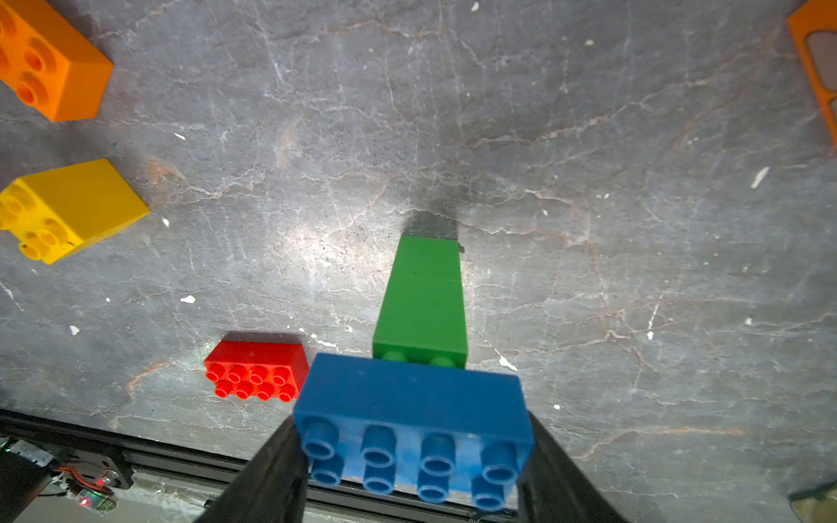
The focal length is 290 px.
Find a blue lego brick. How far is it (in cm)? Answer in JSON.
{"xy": [428, 427], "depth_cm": 7.5}
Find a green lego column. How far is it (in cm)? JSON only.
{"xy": [420, 329], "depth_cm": 10.2}
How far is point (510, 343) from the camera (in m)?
0.189
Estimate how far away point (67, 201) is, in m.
0.137
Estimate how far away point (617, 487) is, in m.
0.252
